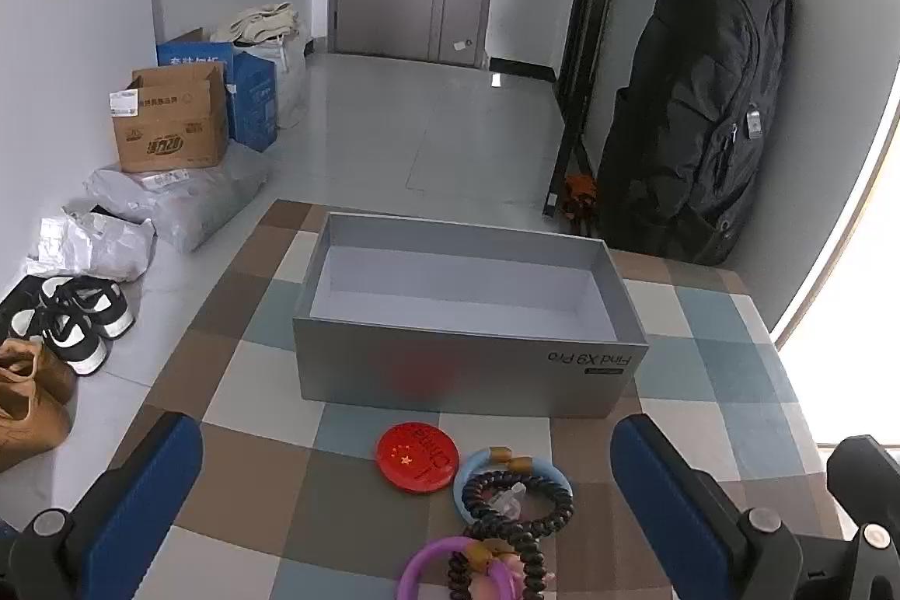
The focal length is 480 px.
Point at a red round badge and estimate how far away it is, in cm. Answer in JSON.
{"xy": [415, 455], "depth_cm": 22.9}
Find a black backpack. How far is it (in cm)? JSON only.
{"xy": [692, 121], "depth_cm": 44.2}
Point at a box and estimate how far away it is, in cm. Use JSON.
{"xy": [169, 118], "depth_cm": 95.3}
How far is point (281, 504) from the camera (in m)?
0.206
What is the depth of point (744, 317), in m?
0.331
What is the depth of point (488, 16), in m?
2.128
